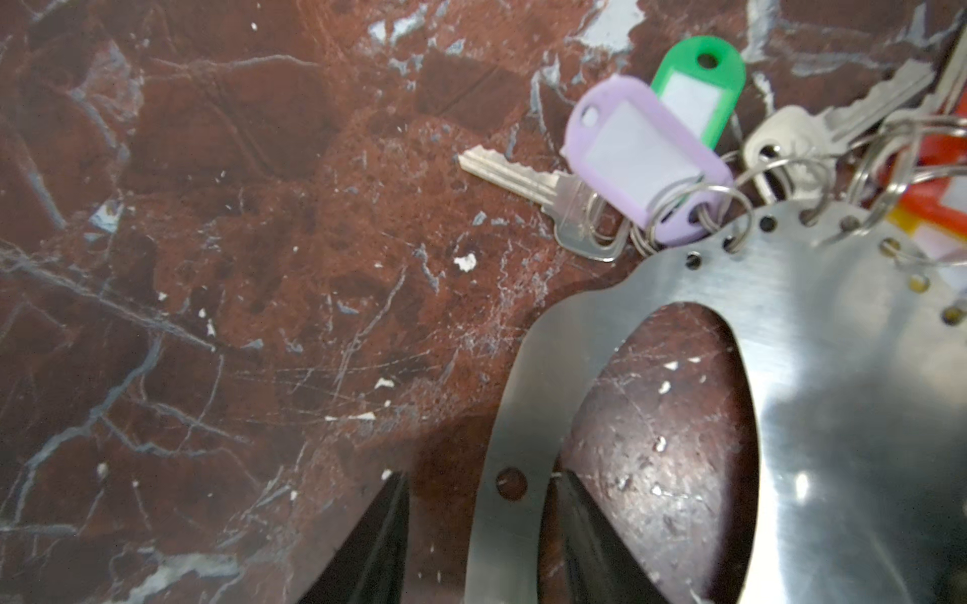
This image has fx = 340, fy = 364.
Query: Would sliding the green tag at pixel (695, 88) leftward in the image start closing the horizontal gap to the silver key at pixel (513, 172)?
Result: yes
Query: Viewed from the camera, which direction does the silver key at pixel (513, 172) move if it trades places with the green tag at pixel (695, 88): right or left?
Result: right
